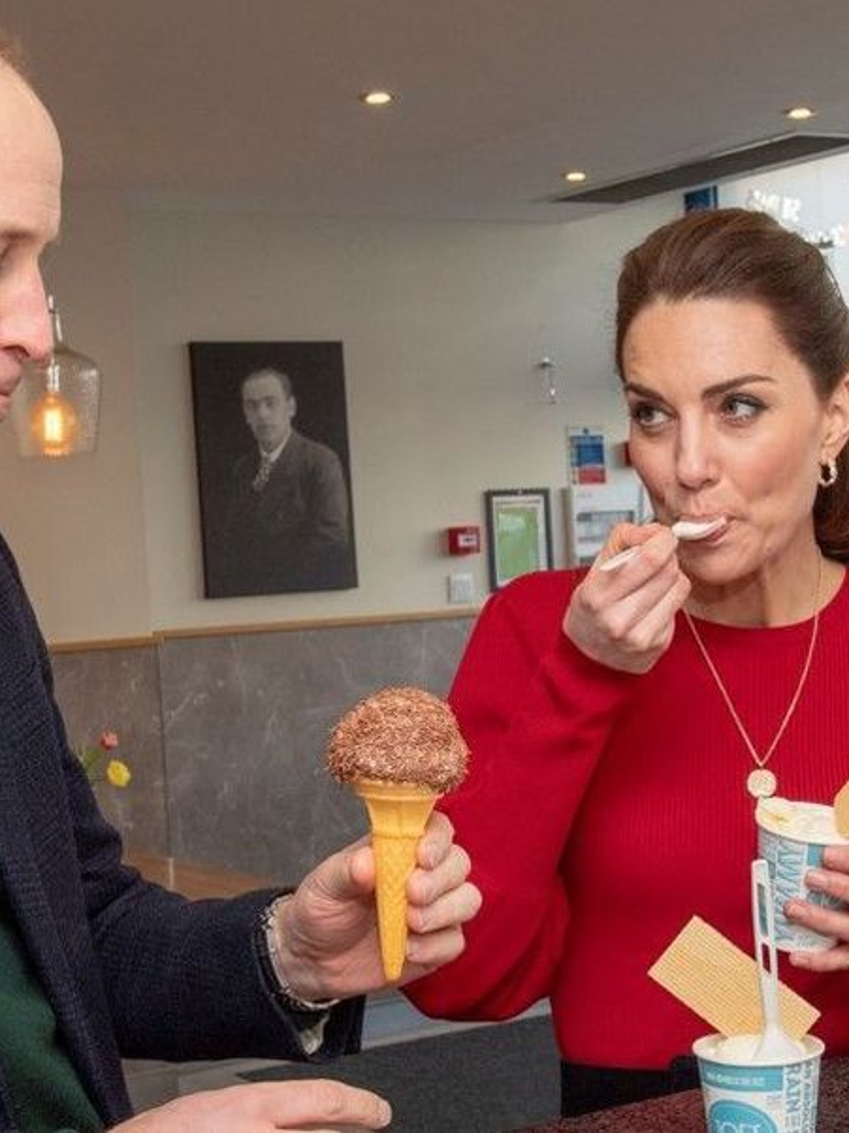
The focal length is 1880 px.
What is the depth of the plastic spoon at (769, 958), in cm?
144.9
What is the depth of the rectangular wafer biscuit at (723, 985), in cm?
153.0
